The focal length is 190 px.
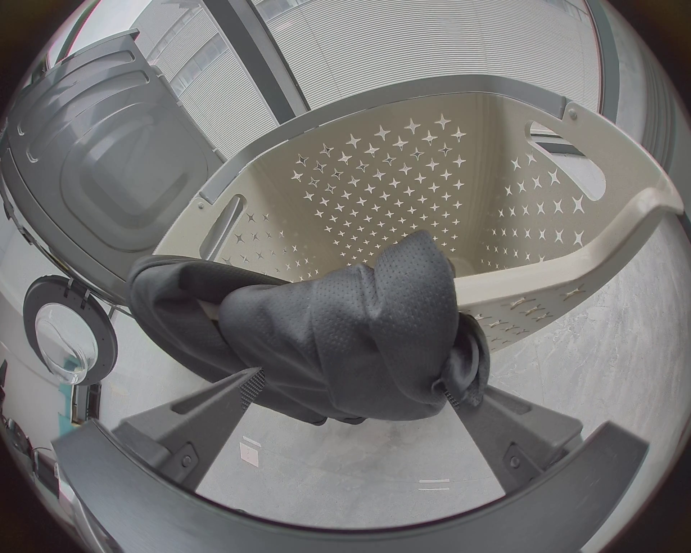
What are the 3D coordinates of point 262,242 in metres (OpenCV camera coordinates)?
(-0.125, -0.050, 0.263)

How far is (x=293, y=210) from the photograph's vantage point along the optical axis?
30.1 cm

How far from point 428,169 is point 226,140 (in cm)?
88.8

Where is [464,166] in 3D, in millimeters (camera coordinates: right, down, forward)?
(169, -157, 214)

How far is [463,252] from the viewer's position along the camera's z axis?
35.4 cm

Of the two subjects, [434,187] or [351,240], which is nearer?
[434,187]

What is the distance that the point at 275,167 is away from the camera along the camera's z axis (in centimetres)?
24.5

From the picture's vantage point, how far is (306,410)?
0.17 meters

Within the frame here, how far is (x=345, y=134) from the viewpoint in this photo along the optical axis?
0.21m

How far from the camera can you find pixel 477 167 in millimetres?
205

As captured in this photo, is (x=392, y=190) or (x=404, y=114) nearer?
(x=404, y=114)

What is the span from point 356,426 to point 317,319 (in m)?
0.35

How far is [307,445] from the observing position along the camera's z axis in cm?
28.8

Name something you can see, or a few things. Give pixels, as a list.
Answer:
- dark garment [338, 338]
- cream laundry basket [576, 240]

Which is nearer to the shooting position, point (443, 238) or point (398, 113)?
point (398, 113)

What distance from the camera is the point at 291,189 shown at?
0.28 metres

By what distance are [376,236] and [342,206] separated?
98mm

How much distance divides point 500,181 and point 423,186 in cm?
11.3
